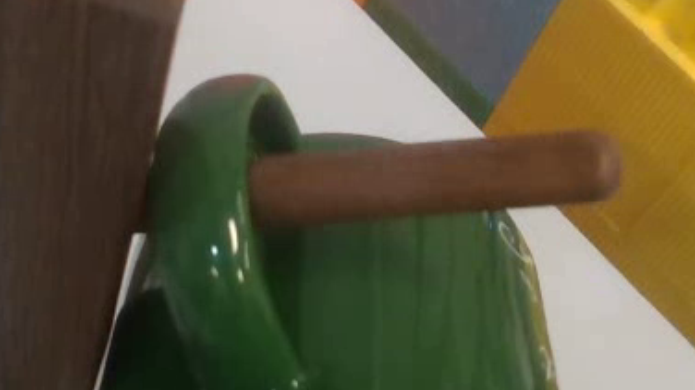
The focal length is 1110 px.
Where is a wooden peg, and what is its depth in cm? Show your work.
Pixel: (446, 176)
Opposite edges: (250, 192), (620, 163)
Size in pixels = √((620 - 250)² + (192 - 163)²) = 371 px
Actual size ≈ 4.6 cm
Depth = focal length × actual size / size in pixels = 1110 × 4.6 / 371 = 13.8 cm
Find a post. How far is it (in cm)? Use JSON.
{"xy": [58, 161], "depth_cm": 13.1}
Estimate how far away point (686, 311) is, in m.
0.92
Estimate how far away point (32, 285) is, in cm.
15.1
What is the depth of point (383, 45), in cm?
56.3
